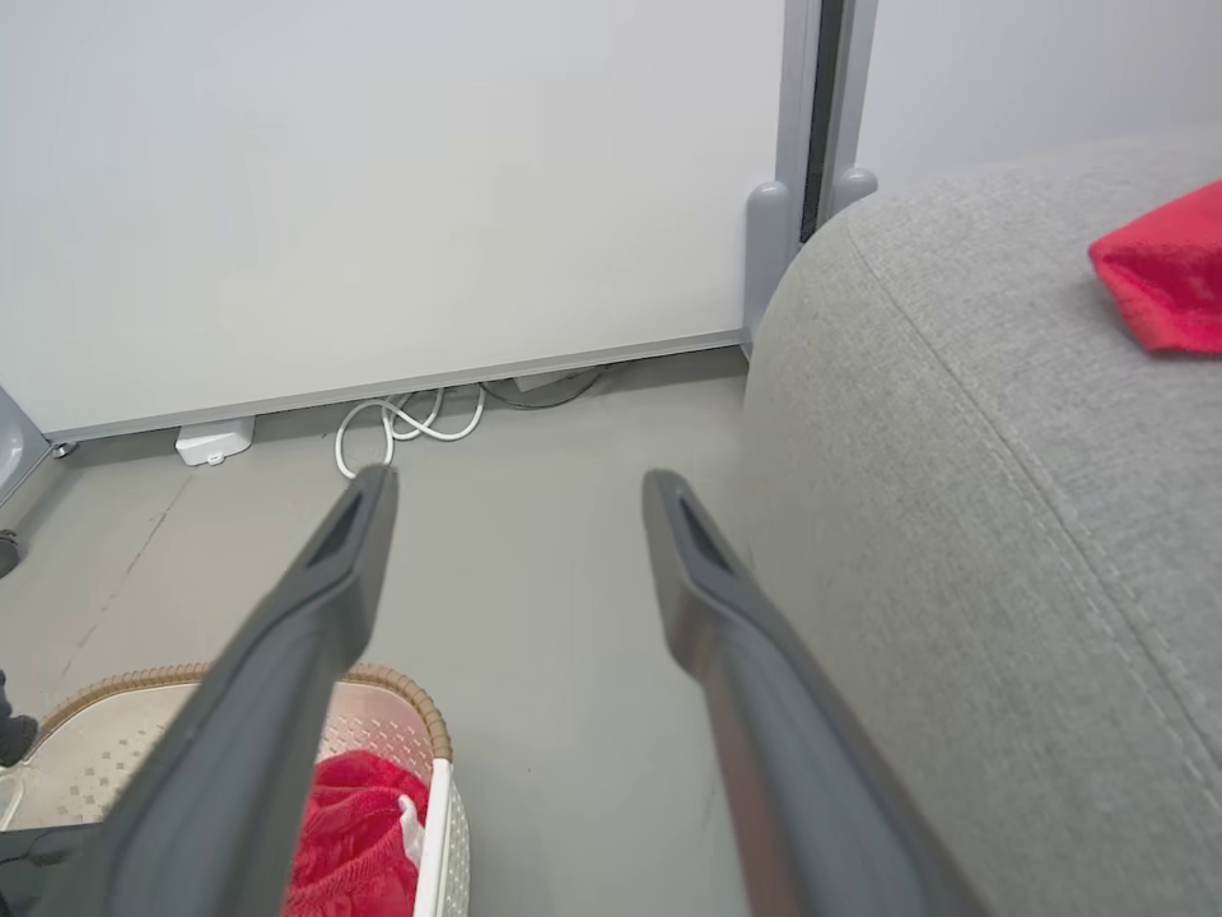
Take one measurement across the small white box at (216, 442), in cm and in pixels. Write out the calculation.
Actual size: about 9.7 cm
Endpoints: (177, 448), (252, 437)
Apparent size = sqrt((252 - 177)^2 + (448 - 437)^2) = 76 px
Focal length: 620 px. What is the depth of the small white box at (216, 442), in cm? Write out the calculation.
Distance from the camera = focal length * actual size / apparent size = 620 * 9.7 / 76 = 79.1 cm
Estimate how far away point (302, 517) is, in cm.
71.5
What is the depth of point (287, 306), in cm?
68.3
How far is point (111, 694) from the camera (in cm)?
39.9
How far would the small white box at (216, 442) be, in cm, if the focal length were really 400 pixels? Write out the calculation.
Distance from the camera = focal length * actual size / apparent size = 400 * 9.7 / 76 = 51.1 cm
